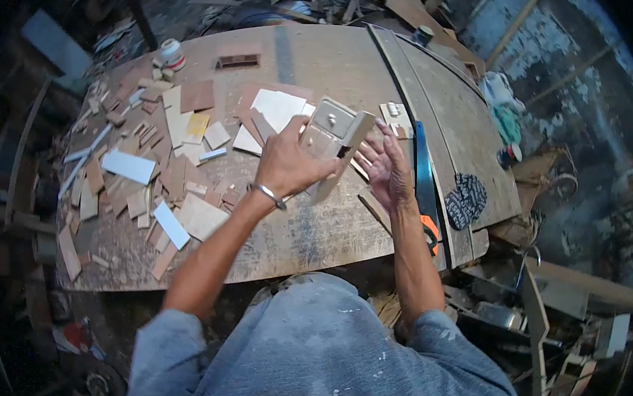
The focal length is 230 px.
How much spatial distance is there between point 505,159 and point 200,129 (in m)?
1.57

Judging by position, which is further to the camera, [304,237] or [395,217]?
[304,237]

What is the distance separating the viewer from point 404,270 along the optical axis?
1.262 feet

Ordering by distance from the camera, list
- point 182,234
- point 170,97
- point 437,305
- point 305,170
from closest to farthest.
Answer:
point 305,170, point 437,305, point 182,234, point 170,97

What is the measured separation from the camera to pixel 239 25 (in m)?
1.61

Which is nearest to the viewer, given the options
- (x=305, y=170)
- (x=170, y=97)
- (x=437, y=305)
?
(x=305, y=170)

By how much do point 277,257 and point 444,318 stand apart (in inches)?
20.41

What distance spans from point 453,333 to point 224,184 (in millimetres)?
736

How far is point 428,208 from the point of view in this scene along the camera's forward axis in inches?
31.92

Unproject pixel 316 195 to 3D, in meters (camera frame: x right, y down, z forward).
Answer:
(0.000, -0.005, 0.369)

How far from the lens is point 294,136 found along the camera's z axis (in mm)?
309

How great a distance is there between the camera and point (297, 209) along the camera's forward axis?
74.2 centimetres

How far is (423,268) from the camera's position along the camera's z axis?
1.200 feet

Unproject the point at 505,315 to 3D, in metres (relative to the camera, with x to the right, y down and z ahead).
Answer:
(1.053, 0.619, 0.814)

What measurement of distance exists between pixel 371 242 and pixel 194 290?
2.008ft

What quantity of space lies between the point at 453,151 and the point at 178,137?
1.16m

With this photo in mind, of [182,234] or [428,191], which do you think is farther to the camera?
[428,191]

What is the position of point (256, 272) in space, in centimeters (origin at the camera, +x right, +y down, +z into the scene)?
(-18.5, 22.7, 66.8)

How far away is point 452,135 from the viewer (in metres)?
0.95

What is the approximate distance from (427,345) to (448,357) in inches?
2.35

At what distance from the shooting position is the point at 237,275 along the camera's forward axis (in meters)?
0.66

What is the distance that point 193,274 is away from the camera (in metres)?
0.26

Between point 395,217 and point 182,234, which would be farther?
point 182,234
